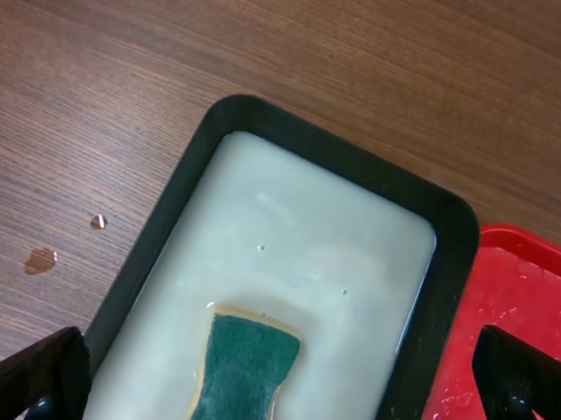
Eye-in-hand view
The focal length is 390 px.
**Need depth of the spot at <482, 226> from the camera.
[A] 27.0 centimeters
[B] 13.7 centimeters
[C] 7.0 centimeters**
[A]

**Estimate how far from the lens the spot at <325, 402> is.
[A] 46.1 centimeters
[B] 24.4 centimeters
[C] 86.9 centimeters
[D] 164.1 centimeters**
[B]

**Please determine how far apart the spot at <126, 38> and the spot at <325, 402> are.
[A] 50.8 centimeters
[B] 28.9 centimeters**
[B]

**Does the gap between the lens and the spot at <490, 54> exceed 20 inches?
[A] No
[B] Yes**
[A]

